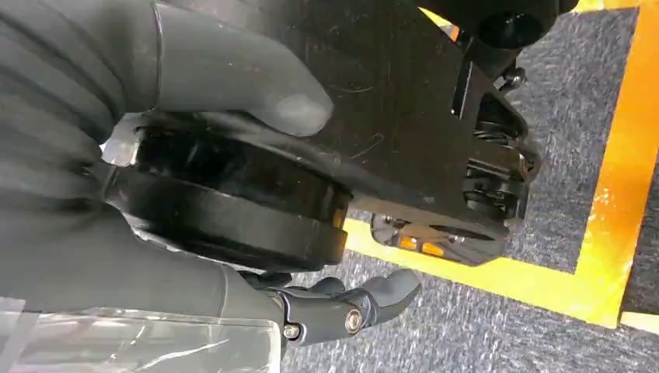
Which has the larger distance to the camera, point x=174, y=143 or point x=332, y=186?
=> Point x=332, y=186.
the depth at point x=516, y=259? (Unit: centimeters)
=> 68.5 cm.
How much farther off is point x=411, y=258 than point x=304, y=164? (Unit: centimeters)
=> 62.6 cm.
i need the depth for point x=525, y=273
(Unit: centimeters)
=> 67.0 cm.
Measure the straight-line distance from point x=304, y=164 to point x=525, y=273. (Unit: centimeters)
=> 67.7 cm.
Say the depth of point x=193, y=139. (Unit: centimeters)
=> 14.7 cm.
